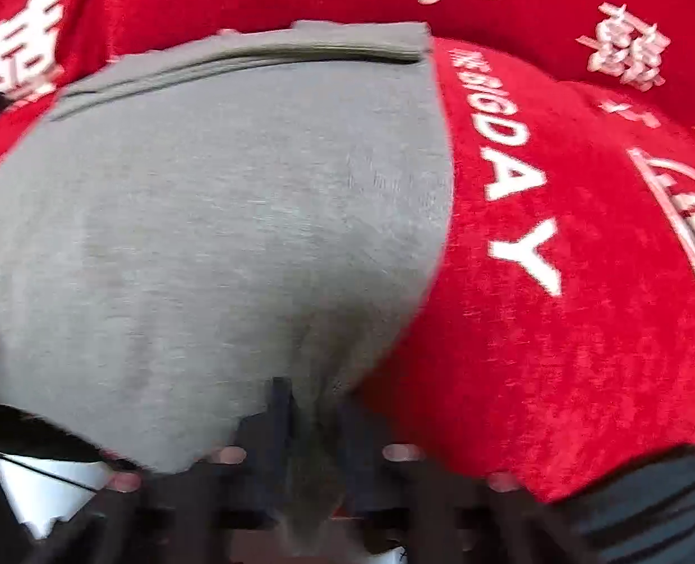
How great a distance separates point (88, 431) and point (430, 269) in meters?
0.153

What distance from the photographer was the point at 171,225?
13.9cm

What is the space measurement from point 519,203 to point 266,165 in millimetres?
120

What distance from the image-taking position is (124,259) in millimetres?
131

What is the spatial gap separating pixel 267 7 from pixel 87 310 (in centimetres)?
49.5

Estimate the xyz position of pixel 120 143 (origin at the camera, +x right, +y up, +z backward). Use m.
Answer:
(-0.148, 0.097, -0.181)

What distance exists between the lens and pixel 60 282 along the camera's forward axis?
0.127 metres

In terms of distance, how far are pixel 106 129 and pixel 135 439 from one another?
8.88 inches

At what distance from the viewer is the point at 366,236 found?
0.130 metres

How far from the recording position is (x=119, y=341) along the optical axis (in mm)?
113

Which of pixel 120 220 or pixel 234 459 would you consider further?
pixel 120 220

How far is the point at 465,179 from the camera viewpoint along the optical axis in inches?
5.97

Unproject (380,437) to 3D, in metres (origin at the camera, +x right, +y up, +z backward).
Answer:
(0.009, -0.041, -0.084)

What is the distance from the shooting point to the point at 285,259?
0.416 feet

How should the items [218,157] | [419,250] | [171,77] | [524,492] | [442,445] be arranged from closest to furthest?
[524,492]
[442,445]
[419,250]
[218,157]
[171,77]

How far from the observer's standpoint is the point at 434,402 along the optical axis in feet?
0.363

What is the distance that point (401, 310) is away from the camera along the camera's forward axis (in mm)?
120

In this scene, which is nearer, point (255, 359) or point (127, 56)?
point (255, 359)

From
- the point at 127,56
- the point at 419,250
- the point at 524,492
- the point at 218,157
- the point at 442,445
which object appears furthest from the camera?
the point at 127,56

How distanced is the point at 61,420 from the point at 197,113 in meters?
0.194

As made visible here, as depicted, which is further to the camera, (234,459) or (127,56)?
(127,56)

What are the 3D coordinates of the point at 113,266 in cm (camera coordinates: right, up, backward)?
(-10.4, 0.9, -12.9)

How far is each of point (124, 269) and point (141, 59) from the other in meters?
0.362
